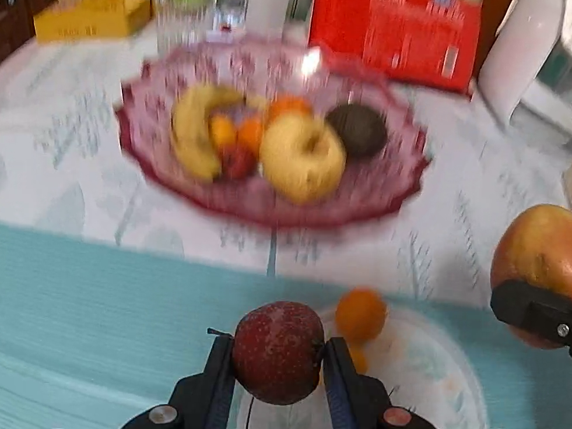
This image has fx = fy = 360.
- less depth (the red package vs the orange): The orange
- proximity winner the yellow box vs the yellow pear: The yellow pear
- breadth of the small dark red lychee: 1.1 inches
- depth at the avocado: 11.3 inches
- viewer distance to the small dark red lychee: 4.0 inches
